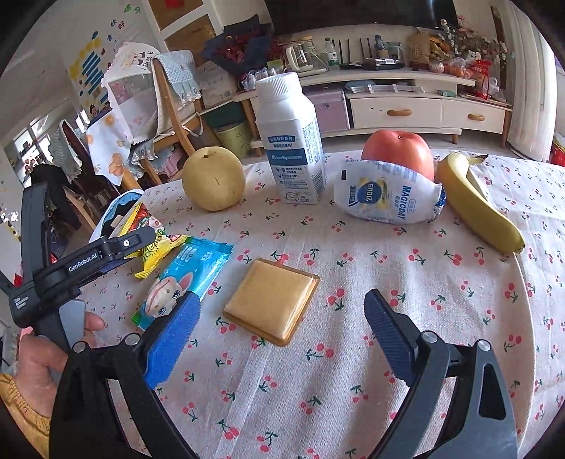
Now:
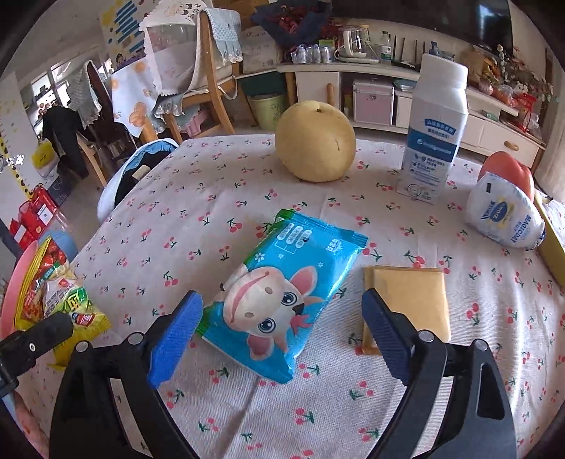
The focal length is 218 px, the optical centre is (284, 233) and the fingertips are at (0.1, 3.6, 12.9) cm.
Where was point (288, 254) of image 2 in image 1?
[180, 266]
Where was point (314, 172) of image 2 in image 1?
[212, 204]
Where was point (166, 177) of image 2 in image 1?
[130, 223]
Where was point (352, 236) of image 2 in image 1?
[224, 247]
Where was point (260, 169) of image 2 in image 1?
[186, 207]
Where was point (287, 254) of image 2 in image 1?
[180, 267]
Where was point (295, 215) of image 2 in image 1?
[193, 240]
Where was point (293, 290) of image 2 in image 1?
[179, 288]
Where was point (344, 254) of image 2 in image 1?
[211, 260]
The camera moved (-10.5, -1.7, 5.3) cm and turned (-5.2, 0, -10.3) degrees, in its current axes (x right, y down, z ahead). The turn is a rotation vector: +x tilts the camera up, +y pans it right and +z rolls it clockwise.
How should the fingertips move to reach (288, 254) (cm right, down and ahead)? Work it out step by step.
In image 1: (180, 266)
Lens distortion: too large to triangulate
Estimated depth ≈ 14.0 cm
Right of the camera = (x - centre x) * depth / focal length = (288 - 284) * 14.0 / 218 = 0.3 cm
Down from the camera = (y - centre y) * depth / focal length = (254 - 233) * 14.0 / 218 = 1.3 cm
Offset = (right, down, depth) - fingertips = (0.3, 1.3, 14.0) - (0.1, 3.6, 12.9) = (0.2, -2.3, 1.1) cm
Between the fingers? no
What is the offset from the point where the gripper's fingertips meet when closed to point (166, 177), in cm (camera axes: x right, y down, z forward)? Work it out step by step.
In image 1: (130, 223)
Lens distortion: too large to triangulate
Estimated depth ≈ 27.8 cm
Right of the camera ≈ -17.2 cm
Down from the camera ≈ -8.3 cm
Offset = (right, down, depth) - fingertips = (-17.2, -8.3, 27.8) - (0.1, 3.6, 12.9) = (-17.3, -11.9, 14.9) cm
Between the fingers? no
